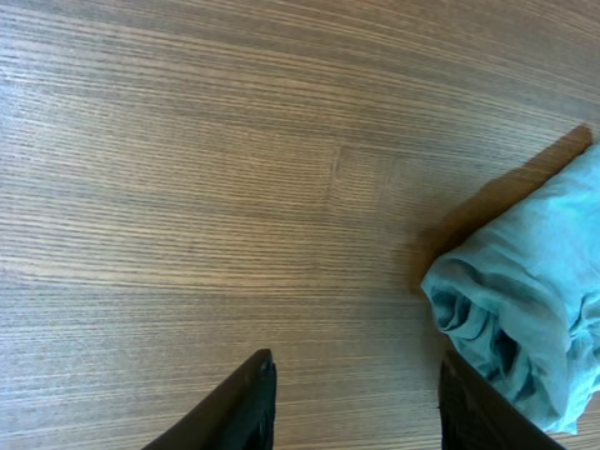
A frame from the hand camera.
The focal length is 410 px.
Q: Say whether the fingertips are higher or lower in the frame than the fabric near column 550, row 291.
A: In the frame, the fingertips appear lower than the fabric near column 550, row 291.
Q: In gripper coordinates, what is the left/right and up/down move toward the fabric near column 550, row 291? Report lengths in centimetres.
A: You'd move 13.1 cm to the right and 9.1 cm down.
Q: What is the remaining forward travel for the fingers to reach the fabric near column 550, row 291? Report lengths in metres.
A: Looks like 0.159 m.
